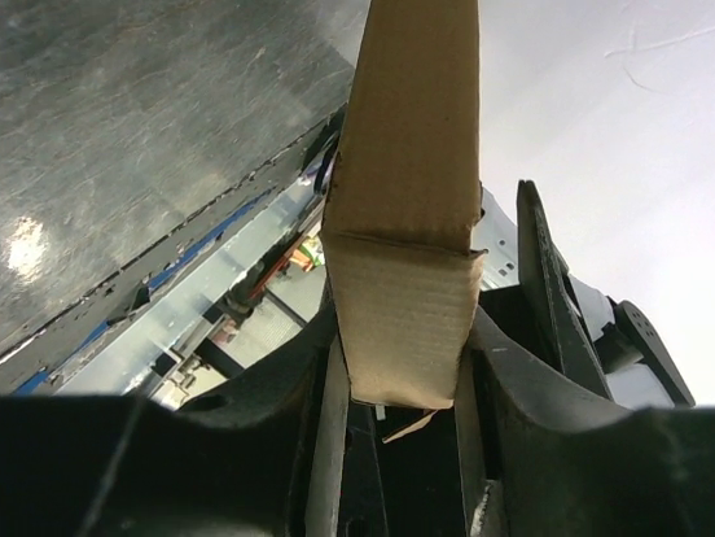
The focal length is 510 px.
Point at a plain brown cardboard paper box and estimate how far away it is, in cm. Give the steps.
Position in the image: (404, 199)
Endpoints: (337, 162), (477, 160)
Apparent span = sqrt((477 - 337)^2 + (162 - 160)^2) = 140 px
Real span ≈ 2.7 cm
Depth = focal length * real span / apparent span = 510 * 2.7 / 140 = 9.8 cm
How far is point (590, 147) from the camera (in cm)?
75.3
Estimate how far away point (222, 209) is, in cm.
31.9
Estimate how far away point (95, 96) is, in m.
0.107
